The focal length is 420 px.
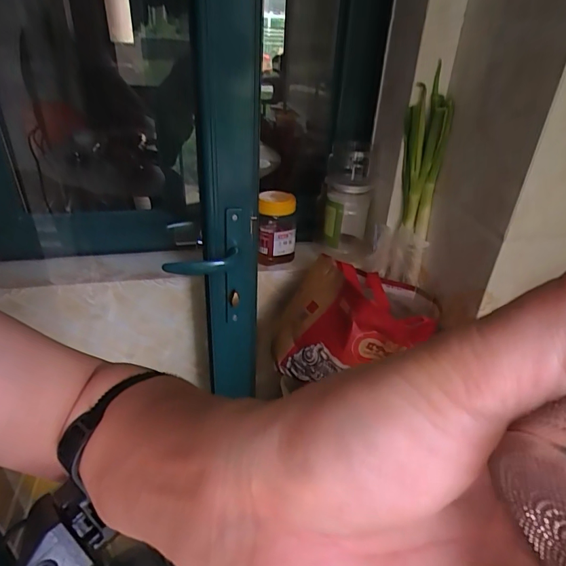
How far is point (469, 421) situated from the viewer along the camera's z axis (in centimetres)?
9.2

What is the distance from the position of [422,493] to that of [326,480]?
0.02m

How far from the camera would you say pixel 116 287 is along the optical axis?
2.928 feet

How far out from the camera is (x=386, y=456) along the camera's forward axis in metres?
0.10

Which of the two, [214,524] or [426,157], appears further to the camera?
[426,157]

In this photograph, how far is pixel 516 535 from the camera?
0.12 m

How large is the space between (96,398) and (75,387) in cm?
1.8

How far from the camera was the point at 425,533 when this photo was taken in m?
0.11

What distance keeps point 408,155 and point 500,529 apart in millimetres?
759

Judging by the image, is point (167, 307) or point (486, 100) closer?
point (486, 100)

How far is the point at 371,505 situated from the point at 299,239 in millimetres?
990

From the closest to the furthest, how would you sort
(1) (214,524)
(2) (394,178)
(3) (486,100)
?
(1) (214,524)
(3) (486,100)
(2) (394,178)

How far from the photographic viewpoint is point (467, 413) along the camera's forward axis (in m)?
0.09

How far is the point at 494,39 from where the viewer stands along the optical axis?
1.973 ft

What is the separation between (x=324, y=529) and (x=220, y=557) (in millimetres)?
34

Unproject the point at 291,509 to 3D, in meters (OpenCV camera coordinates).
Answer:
(0.002, 0.056, 0.105)

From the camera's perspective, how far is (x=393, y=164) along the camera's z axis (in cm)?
83.3

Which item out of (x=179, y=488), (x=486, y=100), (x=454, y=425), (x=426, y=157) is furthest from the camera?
(x=426, y=157)

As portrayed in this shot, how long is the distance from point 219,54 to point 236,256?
504 millimetres

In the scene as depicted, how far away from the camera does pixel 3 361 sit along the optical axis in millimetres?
249

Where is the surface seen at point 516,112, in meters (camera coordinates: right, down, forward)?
(0.362, -0.265, 0.656)

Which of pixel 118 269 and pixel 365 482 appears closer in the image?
pixel 365 482

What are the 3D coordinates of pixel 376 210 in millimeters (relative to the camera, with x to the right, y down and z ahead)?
(208, -160, 937)
